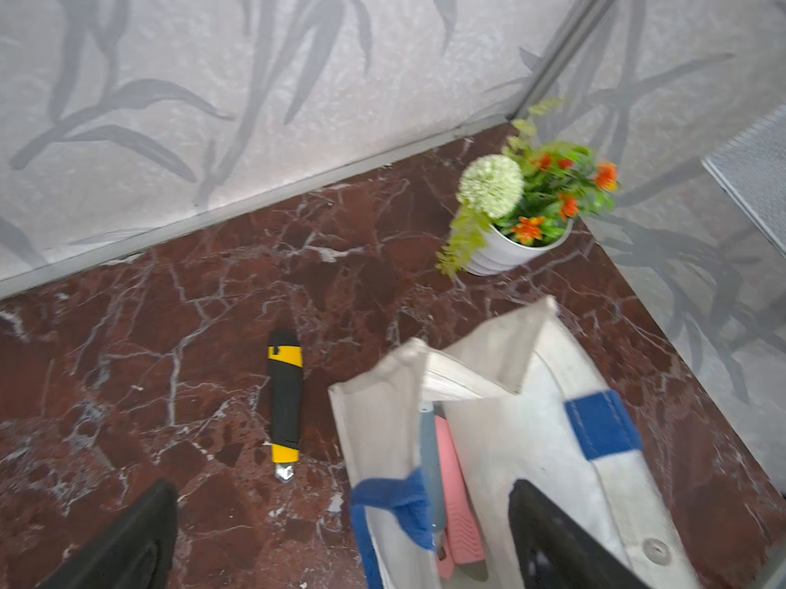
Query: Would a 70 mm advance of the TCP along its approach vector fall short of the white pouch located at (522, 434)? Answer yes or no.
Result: yes
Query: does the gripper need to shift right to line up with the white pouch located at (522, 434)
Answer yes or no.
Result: yes
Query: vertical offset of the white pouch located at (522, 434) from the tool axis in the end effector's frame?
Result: down: 124 mm
